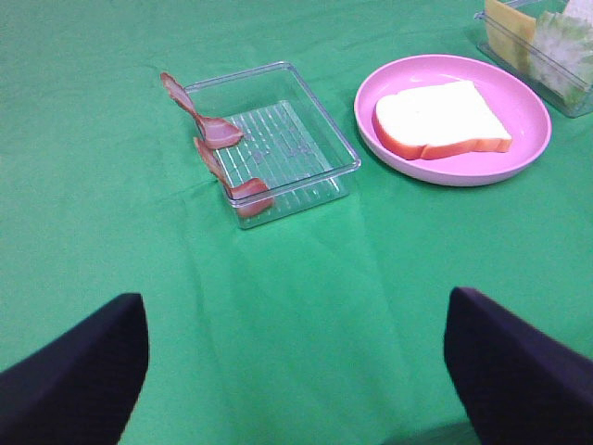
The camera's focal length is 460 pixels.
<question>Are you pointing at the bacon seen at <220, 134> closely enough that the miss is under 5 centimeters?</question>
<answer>no</answer>
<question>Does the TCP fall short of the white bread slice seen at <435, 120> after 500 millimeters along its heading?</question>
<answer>no</answer>
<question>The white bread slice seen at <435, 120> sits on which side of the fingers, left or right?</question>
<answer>right</answer>
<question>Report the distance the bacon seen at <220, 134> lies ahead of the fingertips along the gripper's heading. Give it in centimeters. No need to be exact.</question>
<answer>42</answer>
